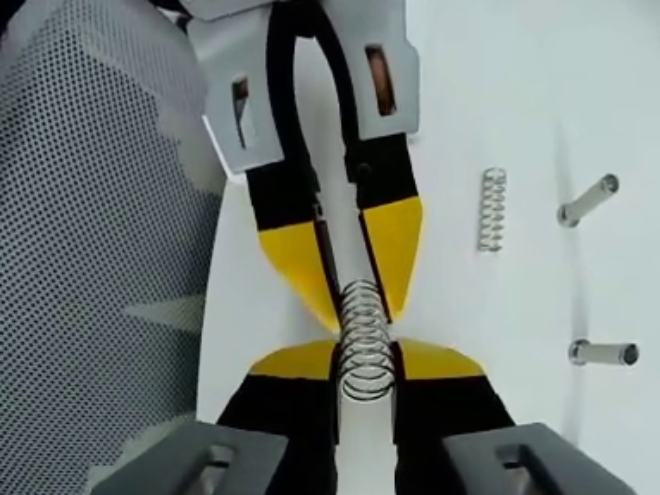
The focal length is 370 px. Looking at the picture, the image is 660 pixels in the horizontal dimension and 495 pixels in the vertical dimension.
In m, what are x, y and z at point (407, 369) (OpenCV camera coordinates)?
(0.020, 0.034, 0.095)

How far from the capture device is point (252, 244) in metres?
0.235

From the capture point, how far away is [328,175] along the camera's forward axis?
9.33 inches

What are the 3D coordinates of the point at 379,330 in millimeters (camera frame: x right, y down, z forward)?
(17, 29, 126)

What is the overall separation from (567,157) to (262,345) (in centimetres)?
23.9

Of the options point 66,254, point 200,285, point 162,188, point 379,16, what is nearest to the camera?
point 379,16

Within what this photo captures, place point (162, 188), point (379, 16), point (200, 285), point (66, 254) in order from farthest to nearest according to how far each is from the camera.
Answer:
point (200, 285) > point (162, 188) > point (66, 254) > point (379, 16)

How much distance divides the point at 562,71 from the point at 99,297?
0.374 meters

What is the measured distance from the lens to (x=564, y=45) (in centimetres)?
23.1

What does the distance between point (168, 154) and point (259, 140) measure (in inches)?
5.58

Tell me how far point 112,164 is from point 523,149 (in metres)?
0.270

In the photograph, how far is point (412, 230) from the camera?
12.4 cm

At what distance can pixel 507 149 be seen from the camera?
220 millimetres

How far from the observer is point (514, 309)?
197 millimetres

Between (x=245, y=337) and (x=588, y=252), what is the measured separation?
0.739ft

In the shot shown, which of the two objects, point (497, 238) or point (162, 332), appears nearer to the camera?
point (497, 238)

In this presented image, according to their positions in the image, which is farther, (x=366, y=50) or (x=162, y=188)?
(x=162, y=188)

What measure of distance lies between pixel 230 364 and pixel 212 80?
0.554 ft

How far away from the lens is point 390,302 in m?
0.131

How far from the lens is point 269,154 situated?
0.123 meters

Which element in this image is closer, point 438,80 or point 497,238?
point 497,238

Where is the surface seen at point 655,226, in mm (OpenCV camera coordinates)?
(234, -2, 187)

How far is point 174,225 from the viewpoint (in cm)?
24.3
